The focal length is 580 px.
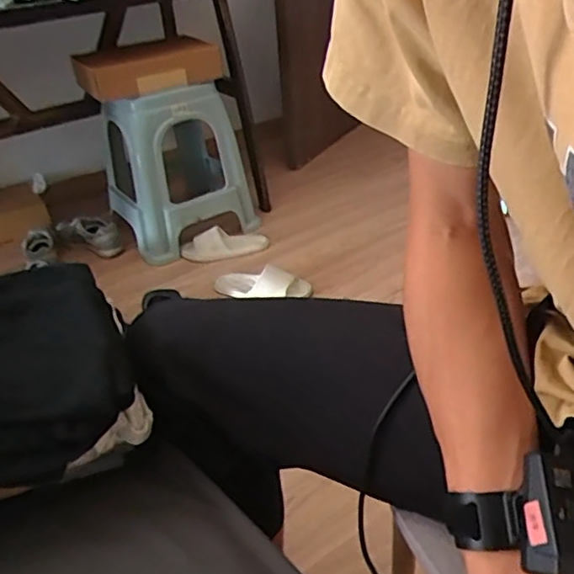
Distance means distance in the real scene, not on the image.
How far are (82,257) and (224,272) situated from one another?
1.506 feet

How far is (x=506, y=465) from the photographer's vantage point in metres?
0.383

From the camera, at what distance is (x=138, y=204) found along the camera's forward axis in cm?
159.1

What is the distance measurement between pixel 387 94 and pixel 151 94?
1.234 meters

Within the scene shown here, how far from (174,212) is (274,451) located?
1.120 meters

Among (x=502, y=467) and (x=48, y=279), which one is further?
(x=48, y=279)

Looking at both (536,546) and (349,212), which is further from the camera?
(349,212)

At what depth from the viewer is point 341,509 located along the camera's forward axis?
3.298ft

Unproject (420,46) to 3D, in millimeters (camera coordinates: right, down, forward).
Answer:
(72, -130, 315)

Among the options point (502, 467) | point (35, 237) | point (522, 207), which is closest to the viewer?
point (522, 207)

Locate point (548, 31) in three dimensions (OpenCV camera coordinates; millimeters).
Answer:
(97, -95, 217)

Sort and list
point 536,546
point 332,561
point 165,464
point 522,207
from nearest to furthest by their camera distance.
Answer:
point 522,207 → point 536,546 → point 165,464 → point 332,561

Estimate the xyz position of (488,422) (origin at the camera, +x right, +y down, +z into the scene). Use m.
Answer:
(0.135, 0.091, 0.390)

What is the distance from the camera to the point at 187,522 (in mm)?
532

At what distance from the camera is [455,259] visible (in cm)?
40.8

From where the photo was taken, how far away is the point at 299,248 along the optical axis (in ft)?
5.663

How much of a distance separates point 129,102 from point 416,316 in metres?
1.220

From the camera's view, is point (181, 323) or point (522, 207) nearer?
point (522, 207)

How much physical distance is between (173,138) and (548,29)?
5.566 ft

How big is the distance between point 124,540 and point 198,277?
1.148 meters

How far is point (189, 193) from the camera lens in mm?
1910

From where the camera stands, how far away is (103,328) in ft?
2.167

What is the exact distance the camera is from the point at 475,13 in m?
0.267
